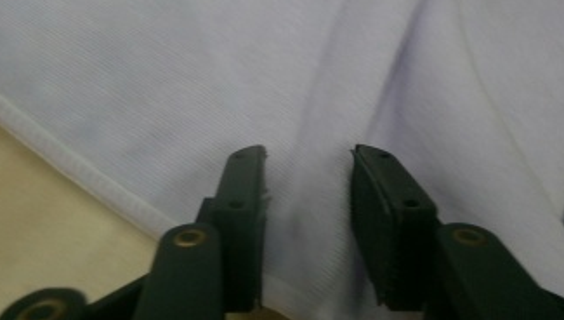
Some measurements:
Question: What distance is the hem at pixel x=35, y=141 from the camera at? (in cm) Round it. Reply in plain English.
Answer: The hem at pixel x=35, y=141 sits about 11 centimeters away.

Question: how far the hem at pixel x=35, y=141 from the spot at pixel x=61, y=105
(in cm) Round it. Reply in plain English.
Answer: approx 2 centimeters

Question: What is the depth value of the spot at pixel x=61, y=105? (in cm) Round it. Reply in plain English.
Answer: That's 10 centimeters.

Question: Find the depth of the spot at pixel x=526, y=93. (in cm) Round it. Reply in plain English.
Answer: I'd say 16 centimeters.

Question: Camera-wise, the spot at pixel x=412, y=256 or the spot at pixel x=137, y=150, which is closer? Reply in plain English.
Answer: The spot at pixel x=412, y=256 is the nearer one.

Question: Compute the depth of the spot at pixel x=26, y=155 in camera coordinates. (in cm) Round it. Reply in plain English.
Answer: Estimated at 11 centimeters.

Question: what is distance of the spot at pixel x=188, y=169 to the camera
(in cm) Round it. Reply in plain English.
Answer: Roughly 10 centimeters from the viewpoint.

